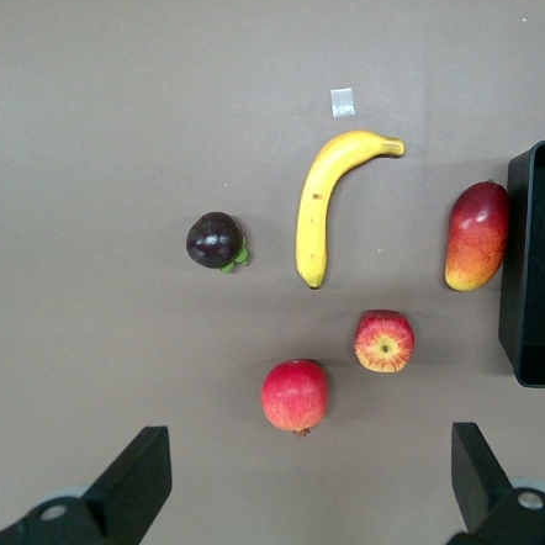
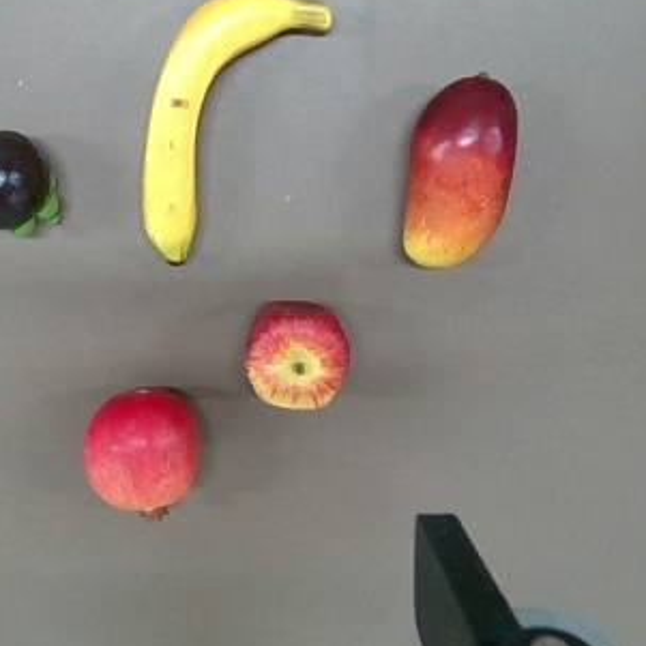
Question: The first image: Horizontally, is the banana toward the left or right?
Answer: Right

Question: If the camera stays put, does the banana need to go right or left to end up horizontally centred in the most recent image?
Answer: Right

